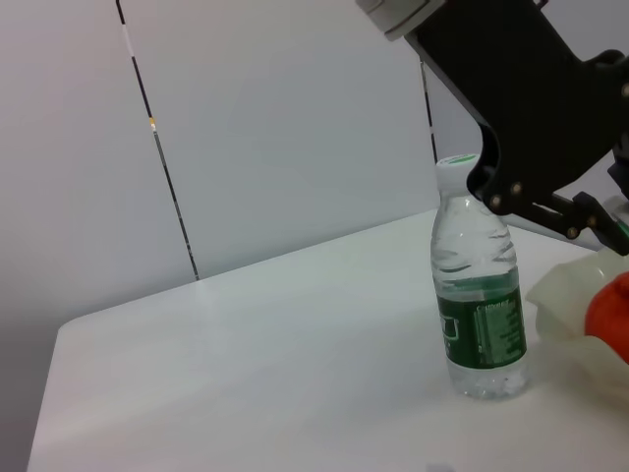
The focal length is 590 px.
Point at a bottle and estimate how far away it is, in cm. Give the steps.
Location: (479, 296)
Edges: (461, 155), (489, 397)
Span in the image = √((489 − 461)² + (397 − 155)²) = 244 px
Physical span ≈ 17.9 cm
Depth = focal length × physical span ÷ span in the image = 590 × 17.9 ÷ 244 = 43.3 cm
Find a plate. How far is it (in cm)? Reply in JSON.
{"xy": [562, 293], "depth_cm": 48.2}
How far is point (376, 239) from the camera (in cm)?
86.9
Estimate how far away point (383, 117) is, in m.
0.895
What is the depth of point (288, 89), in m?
0.846
